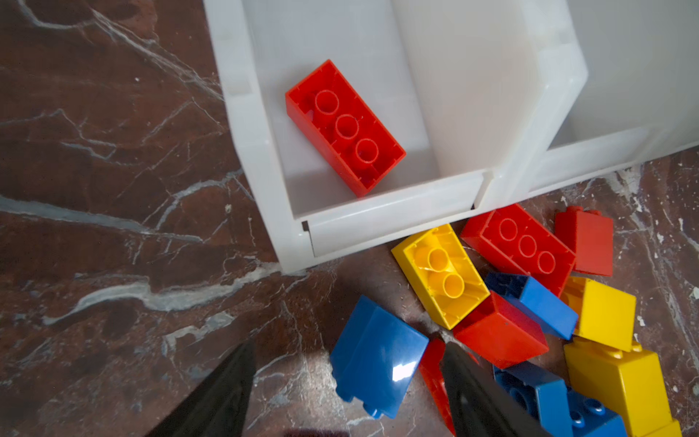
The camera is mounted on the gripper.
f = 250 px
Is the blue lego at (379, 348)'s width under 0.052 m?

yes

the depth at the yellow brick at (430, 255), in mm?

142 mm.

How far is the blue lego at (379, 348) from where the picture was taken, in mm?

118 mm.

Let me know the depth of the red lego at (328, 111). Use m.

About 0.140 m from the camera.

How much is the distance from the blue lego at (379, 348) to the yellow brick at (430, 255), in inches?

2.2 in or so.

